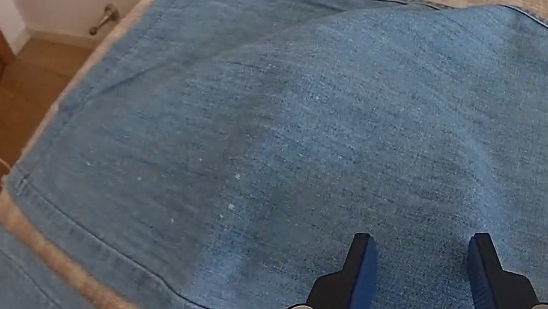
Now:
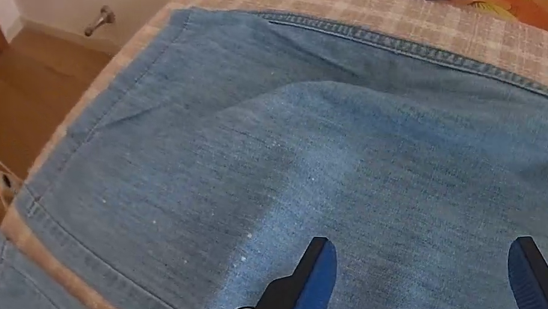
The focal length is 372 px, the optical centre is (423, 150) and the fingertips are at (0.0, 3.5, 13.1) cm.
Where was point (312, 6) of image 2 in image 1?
out of view
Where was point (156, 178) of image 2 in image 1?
[142, 128]
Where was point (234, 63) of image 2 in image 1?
[235, 17]
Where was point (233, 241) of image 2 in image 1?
[220, 186]
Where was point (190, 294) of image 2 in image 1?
[177, 259]
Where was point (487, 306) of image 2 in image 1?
[533, 261]
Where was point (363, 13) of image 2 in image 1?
out of view
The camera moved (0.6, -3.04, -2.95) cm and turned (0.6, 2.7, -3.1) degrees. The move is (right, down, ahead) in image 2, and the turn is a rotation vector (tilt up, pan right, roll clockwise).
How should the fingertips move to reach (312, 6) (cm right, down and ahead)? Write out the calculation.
Match in image 1: out of view, so can't triangulate
Depth ≈ 29.2 cm
Right of the camera ≈ -9.5 cm
Down from the camera ≈ -12.3 cm
Offset = (right, down, depth) - fingertips = (-9.5, -12.3, 29.2) - (0.0, 3.5, 13.1) = (-9.5, -15.8, 16.1) cm
Between the fingers? no
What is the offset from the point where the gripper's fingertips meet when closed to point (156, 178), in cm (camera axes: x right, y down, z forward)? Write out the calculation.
Match in image 1: (142, 128)
Lens distortion: too large to triangulate
Depth ≈ 18.3 cm
Right of the camera ≈ -16.2 cm
Down from the camera ≈ 1.7 cm
Offset = (right, down, depth) - fingertips = (-16.2, 1.7, 18.3) - (0.0, 3.5, 13.1) = (-16.2, -1.8, 5.2) cm
Between the fingers? no
